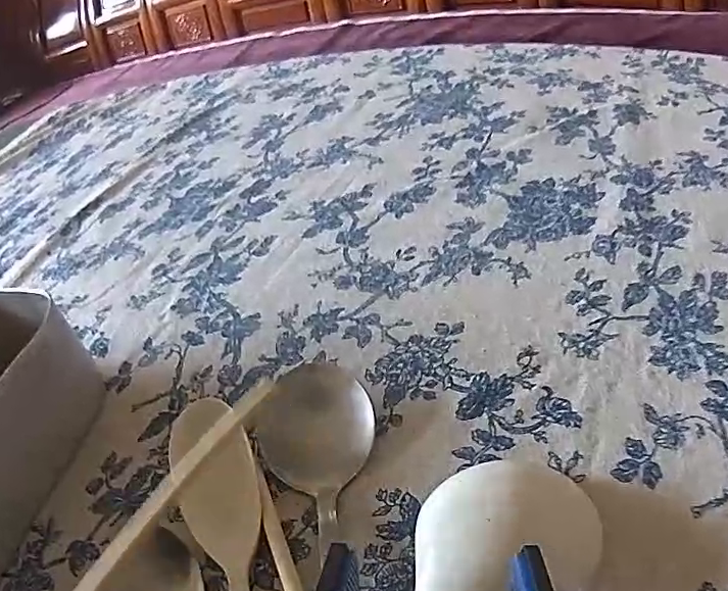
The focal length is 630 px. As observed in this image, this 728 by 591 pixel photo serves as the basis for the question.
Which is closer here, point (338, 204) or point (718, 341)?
point (718, 341)

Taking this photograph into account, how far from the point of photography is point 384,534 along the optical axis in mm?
188

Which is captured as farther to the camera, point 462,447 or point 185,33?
point 185,33

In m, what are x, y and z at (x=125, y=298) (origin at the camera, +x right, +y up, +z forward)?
(-0.134, 0.002, 0.338)

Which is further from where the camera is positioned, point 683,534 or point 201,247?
point 201,247

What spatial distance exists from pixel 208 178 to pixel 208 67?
825 millimetres

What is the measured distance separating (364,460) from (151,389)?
0.375 ft

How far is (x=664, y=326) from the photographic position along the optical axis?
9.04 inches

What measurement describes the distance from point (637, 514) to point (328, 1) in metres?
1.272

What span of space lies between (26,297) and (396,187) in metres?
0.207

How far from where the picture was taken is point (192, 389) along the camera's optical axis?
26.4cm

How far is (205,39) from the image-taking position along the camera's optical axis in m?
1.389

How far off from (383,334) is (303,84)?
1.197ft

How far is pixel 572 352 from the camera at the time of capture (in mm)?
230

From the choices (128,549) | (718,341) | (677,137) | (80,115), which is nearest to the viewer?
(128,549)

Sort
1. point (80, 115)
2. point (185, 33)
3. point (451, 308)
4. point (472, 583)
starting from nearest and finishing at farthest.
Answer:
point (472, 583) → point (451, 308) → point (80, 115) → point (185, 33)

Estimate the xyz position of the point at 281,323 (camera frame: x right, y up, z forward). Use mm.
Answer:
(-37, -12, 283)

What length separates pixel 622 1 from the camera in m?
0.978

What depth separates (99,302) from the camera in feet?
1.124

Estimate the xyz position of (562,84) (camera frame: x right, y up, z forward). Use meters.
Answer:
(0.143, 0.164, 0.440)

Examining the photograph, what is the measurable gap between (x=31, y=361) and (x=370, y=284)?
15.4 centimetres

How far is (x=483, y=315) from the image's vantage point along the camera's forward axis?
0.257 meters

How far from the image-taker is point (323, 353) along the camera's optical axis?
26.0cm
